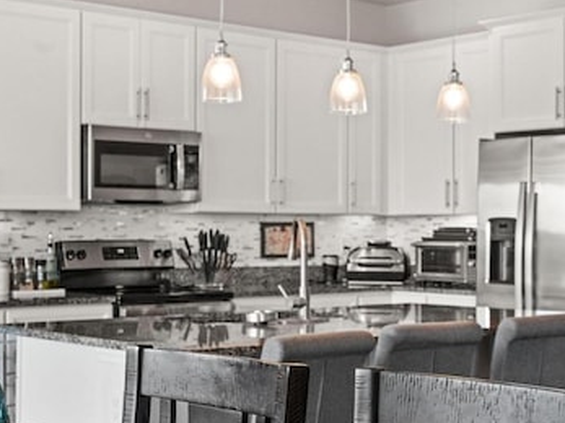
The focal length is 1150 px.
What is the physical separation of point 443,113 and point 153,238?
2.46 metres

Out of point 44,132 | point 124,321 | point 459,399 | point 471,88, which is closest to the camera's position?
point 459,399

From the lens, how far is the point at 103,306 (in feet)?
19.0

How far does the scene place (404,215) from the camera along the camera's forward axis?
24.8 feet

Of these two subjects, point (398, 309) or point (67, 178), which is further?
point (67, 178)

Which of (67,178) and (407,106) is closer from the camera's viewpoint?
(67,178)

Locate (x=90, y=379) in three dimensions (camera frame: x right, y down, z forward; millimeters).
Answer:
(-634, 556, 3784)

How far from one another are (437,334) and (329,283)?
4.02 metres

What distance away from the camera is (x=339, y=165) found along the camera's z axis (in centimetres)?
726

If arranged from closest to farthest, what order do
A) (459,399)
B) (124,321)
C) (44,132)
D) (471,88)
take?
(459,399)
(124,321)
(44,132)
(471,88)

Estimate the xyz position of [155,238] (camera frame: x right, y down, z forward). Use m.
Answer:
(-0.74, 0.16, 6.73)

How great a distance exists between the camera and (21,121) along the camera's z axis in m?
5.77

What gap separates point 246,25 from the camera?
7.19 m

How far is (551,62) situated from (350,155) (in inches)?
59.6

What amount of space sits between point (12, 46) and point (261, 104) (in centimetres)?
165

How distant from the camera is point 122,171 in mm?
6181

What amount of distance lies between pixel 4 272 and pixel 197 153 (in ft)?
4.44

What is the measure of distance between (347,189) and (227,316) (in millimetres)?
2939

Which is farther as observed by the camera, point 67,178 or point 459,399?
point 67,178

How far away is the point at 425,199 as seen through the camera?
728 centimetres

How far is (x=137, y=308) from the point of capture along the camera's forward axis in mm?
5916

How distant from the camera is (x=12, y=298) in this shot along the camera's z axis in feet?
18.6

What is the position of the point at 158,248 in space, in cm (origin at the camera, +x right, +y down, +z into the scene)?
(-71, 21, 656)
